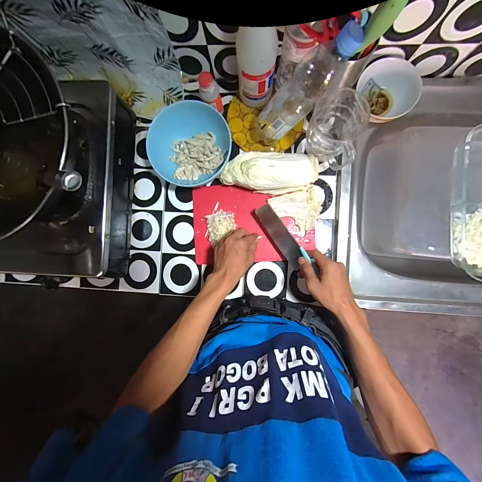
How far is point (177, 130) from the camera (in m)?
0.449
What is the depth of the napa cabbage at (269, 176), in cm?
46.8
